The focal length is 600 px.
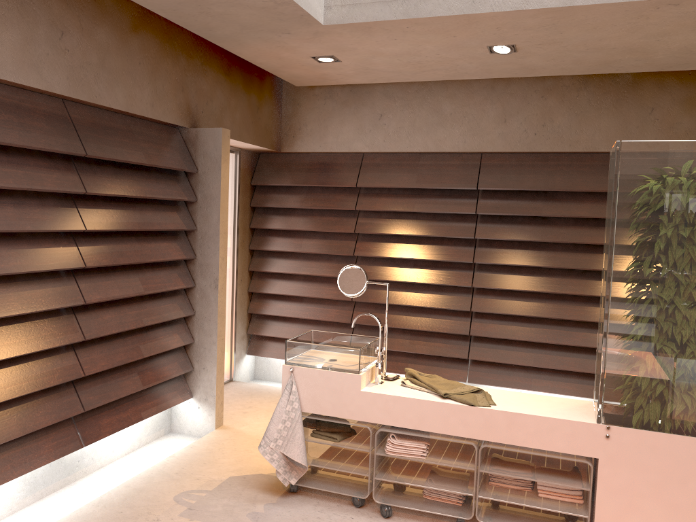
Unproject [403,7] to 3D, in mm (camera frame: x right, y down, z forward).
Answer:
(291, -1328, 3161)

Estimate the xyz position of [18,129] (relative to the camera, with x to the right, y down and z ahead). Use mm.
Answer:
(-1482, -591, 2708)

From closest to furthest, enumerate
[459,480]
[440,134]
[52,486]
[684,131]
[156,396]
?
[459,480] → [52,486] → [156,396] → [684,131] → [440,134]

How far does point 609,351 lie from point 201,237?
8.48 feet

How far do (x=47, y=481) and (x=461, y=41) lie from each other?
333 centimetres

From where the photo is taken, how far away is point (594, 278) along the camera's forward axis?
4435 mm

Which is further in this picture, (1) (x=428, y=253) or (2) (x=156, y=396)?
(1) (x=428, y=253)

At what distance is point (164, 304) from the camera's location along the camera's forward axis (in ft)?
12.5

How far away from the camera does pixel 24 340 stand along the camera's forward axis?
2.80 meters

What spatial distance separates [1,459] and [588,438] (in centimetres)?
262

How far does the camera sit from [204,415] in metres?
4.06

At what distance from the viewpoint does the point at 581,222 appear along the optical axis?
4458 millimetres

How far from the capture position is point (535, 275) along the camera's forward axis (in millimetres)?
4571

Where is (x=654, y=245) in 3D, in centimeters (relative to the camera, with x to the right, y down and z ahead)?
(126, -6, 247)

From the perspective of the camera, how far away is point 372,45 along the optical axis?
12.0 ft

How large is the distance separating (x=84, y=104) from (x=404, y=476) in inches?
100

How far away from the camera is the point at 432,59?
393cm

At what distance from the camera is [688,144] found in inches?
94.9

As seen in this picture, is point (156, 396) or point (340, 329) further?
point (340, 329)

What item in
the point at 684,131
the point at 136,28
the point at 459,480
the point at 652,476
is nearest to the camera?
the point at 652,476

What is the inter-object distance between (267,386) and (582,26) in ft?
11.7

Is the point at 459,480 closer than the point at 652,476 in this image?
No

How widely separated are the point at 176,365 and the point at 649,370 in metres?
2.78
